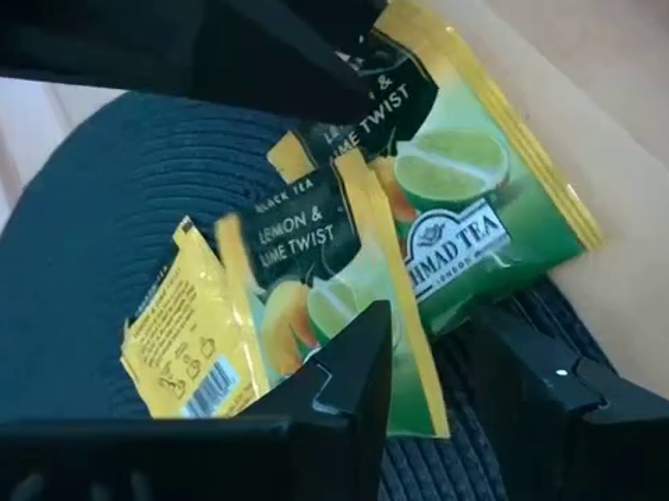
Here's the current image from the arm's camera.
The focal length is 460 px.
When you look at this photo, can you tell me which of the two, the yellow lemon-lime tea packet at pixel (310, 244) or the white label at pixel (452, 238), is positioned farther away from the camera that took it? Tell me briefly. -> The yellow lemon-lime tea packet is farther.
